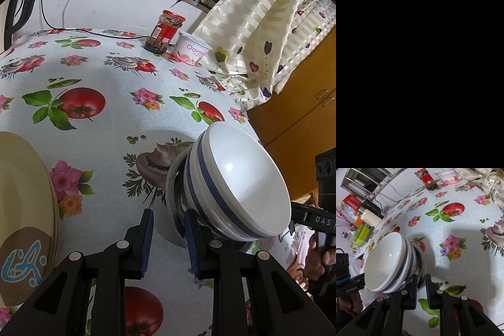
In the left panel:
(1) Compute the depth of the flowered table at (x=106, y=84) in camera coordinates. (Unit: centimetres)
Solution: 21.4 centimetres
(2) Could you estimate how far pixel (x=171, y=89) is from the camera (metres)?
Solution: 0.285 metres
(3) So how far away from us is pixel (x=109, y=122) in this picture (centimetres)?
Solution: 18.3 centimetres
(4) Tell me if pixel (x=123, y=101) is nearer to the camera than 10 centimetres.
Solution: no
